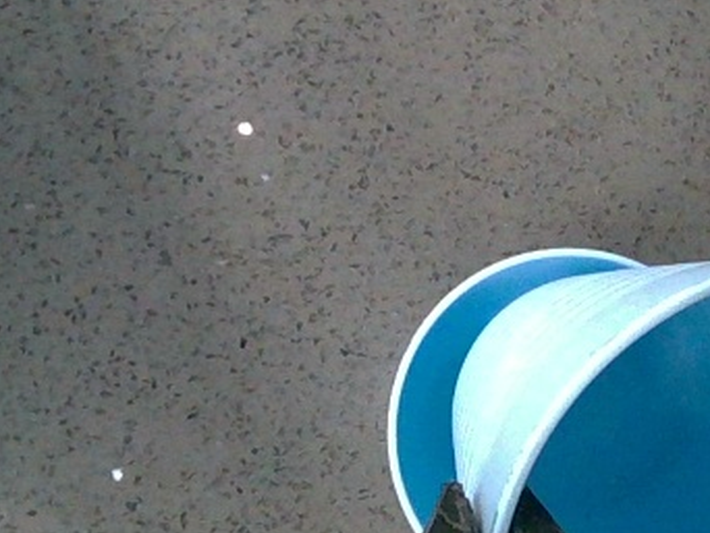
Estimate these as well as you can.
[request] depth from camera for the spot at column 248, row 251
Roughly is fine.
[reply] Depth: 25cm.
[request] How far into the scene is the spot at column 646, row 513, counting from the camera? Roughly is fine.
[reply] The camera is 16cm from the spot at column 646, row 513.
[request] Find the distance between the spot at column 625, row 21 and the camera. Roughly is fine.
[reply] About 27cm.
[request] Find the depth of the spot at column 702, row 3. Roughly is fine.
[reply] Approximately 27cm.
